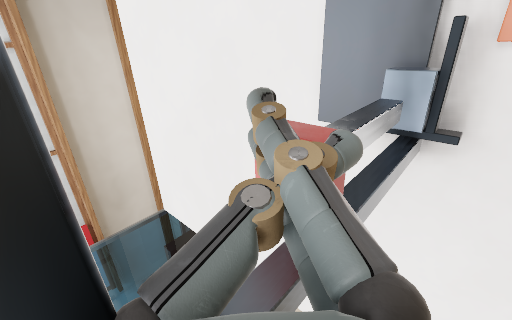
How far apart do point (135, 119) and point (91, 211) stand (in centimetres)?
113.4

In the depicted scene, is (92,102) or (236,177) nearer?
(236,177)

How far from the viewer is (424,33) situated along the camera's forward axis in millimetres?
330

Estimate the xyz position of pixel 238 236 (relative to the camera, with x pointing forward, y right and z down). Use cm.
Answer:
(6.5, -0.5, 2.0)

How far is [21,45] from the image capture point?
82.51 inches

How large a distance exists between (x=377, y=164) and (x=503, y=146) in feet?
0.590

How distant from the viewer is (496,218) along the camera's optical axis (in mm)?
354

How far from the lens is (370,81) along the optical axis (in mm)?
394

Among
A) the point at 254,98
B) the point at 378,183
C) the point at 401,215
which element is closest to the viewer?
the point at 254,98

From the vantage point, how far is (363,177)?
0.269 metres

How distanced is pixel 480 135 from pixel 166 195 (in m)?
1.115

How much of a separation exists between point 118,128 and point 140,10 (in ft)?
7.928

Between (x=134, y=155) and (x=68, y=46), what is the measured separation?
4.202 feet

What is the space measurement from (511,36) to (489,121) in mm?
100

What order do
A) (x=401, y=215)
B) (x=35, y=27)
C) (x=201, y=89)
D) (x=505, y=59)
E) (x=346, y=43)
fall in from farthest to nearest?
(x=35, y=27) > (x=201, y=89) > (x=401, y=215) > (x=346, y=43) > (x=505, y=59)

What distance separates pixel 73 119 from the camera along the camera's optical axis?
8.322 ft

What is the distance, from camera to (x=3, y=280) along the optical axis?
0.037 metres

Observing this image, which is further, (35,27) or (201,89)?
(35,27)

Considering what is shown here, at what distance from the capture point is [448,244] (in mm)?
408

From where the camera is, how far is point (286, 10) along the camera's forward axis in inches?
18.16

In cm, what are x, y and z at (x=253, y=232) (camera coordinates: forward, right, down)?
(6.7, -0.1, 2.0)

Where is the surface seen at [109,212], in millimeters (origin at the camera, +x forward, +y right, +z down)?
(3047, -1784, 639)

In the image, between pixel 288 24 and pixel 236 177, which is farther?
pixel 236 177
